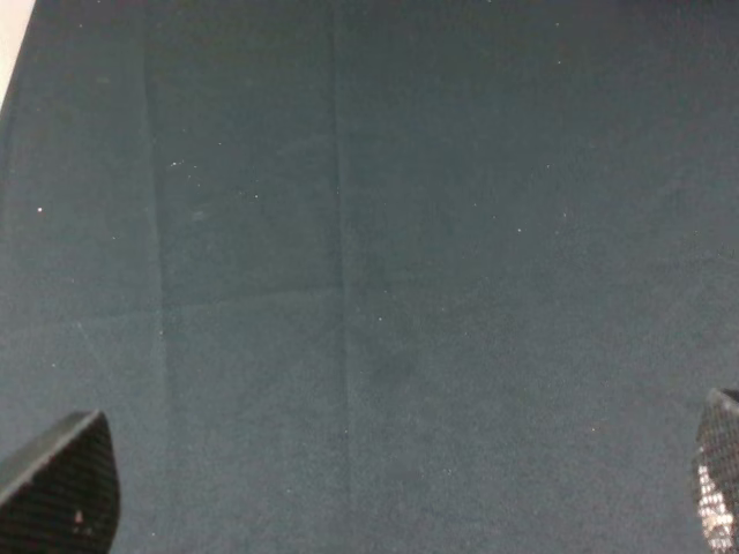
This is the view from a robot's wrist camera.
Estimate how far from the lens the spot at pixel 133,107 is.
A. 271 millimeters B. 723 millimeters C. 166 millimeters D. 442 millimeters
D.

What's the depth to the spot at pixel 400,468?
A. 323 millimeters B. 516 millimeters
A.

does the spot at pixel 437,502 sit closer to the lens than the spot at pixel 715,245 does
A. Yes B. No
A.

Which has more distance from the camera: the spot at pixel 716,221 or the spot at pixel 530,495?
A. the spot at pixel 716,221 B. the spot at pixel 530,495
A.

What's the range from the camera to the spot at pixel 476,163?
A. 414 millimeters B. 593 millimeters C. 289 millimeters D. 202 millimeters
A.

